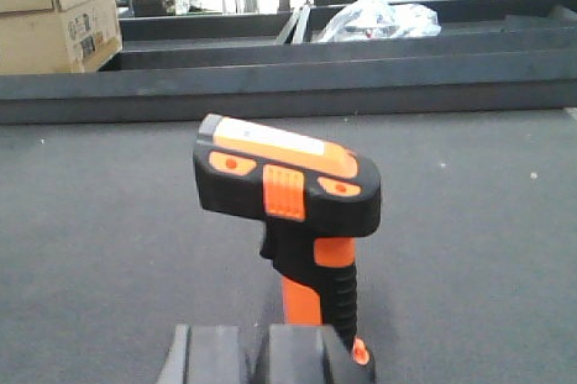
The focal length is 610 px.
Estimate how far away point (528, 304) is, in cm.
48.2
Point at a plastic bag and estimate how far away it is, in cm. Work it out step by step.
Location: (365, 20)
Edge pixels: (330, 21), (435, 15)
Span in the image = sqrt((435 - 330)**2 + (21 - 15)**2) = 105 px
True span ~ 27.1 cm
Distance from the camera = focal length * true span / span in the image = 610 * 27.1 / 105 = 157.4 cm
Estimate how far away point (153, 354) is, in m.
0.46
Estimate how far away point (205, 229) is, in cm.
62.6
